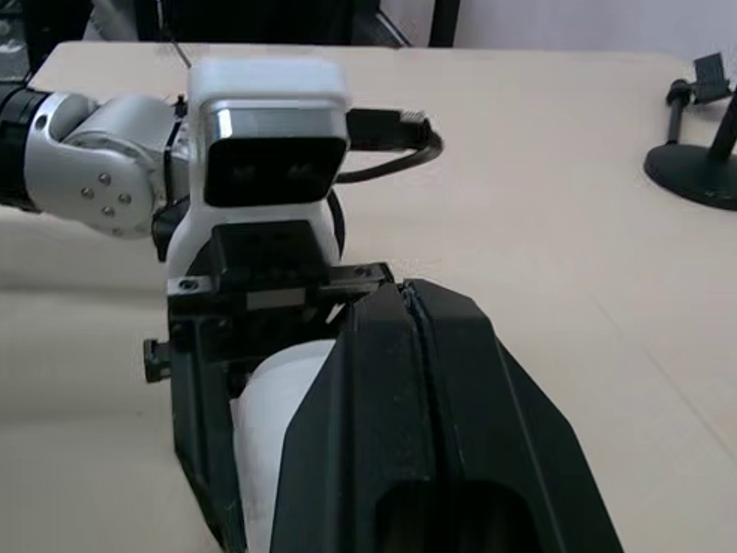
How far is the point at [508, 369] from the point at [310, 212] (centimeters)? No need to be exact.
14 centimeters

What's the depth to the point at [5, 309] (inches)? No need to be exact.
11 inches

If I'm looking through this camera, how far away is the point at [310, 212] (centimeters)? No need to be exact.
20 centimeters

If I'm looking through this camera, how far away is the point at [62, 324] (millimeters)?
284 millimeters

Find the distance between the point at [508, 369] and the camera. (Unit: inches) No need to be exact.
3 inches

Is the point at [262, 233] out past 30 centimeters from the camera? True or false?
False

